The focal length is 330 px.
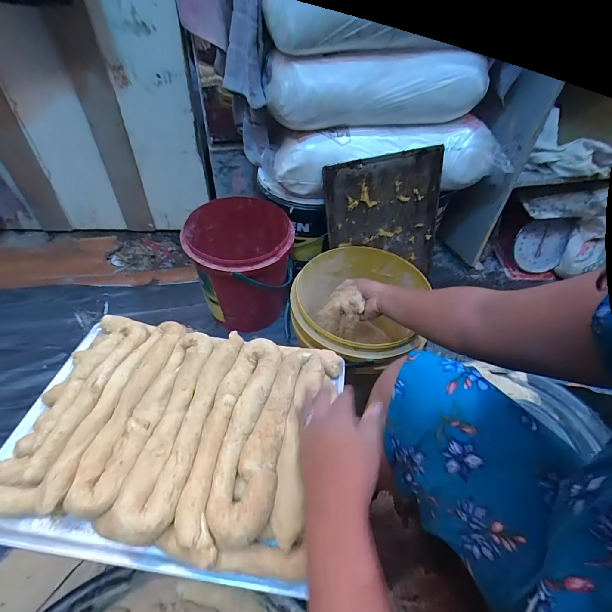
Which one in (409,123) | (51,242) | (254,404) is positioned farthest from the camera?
(51,242)

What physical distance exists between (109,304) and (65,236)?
1.487ft

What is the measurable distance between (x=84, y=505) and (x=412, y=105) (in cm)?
94.7

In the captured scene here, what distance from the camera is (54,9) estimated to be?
0.778 meters

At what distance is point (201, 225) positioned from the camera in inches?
36.93

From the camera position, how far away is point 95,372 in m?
0.474

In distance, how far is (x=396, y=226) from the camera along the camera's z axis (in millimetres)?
952

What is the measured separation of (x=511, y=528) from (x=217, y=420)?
35.0 centimetres

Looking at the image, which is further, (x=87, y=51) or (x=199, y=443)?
(x=87, y=51)

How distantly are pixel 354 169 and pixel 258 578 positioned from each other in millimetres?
803

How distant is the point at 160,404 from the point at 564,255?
1.290m

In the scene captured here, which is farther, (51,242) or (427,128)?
(51,242)

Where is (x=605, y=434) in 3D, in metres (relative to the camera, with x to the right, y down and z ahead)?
(0.735, 0.316, 0.812)

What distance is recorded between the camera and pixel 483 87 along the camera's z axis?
79.5cm

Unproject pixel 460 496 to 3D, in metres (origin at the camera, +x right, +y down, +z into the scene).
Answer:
(0.166, 0.205, 0.355)

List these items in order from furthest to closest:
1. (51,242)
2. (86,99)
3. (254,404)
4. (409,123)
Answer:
(51,242) → (86,99) → (409,123) → (254,404)

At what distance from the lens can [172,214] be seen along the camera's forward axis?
128.0 centimetres

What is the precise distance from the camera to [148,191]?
1.211 meters

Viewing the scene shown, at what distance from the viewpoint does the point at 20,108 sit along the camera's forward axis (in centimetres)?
98.4

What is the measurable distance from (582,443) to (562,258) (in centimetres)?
61.1

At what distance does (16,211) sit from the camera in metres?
1.170

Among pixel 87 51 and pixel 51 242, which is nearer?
pixel 87 51

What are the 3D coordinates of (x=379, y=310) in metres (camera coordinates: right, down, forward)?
(0.147, 0.008, 0.662)
